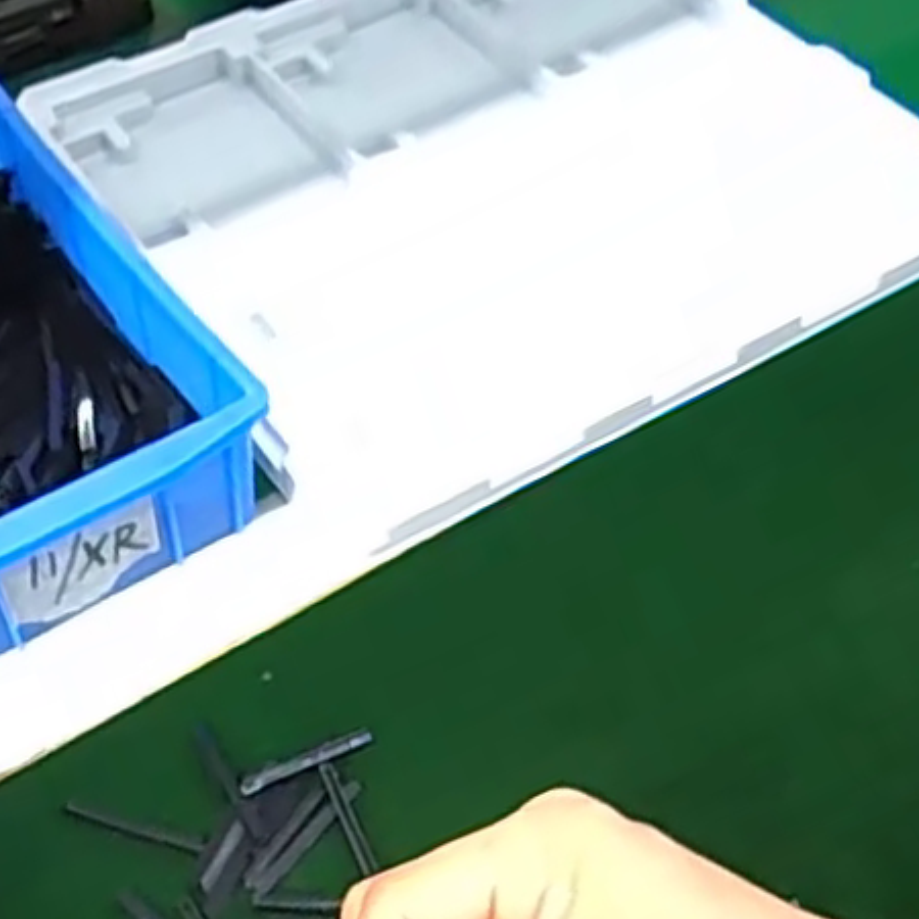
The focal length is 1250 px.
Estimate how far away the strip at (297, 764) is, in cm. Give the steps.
Endpoints: (238, 791), (371, 733)
Real size ≈ 4.2 cm
Apparent size = √((371 − 238)² + (791 − 733)²) = 145 px
Distance = focal length × real size / apparent size = 1250 × 4.2 / 145 = 36.2 cm
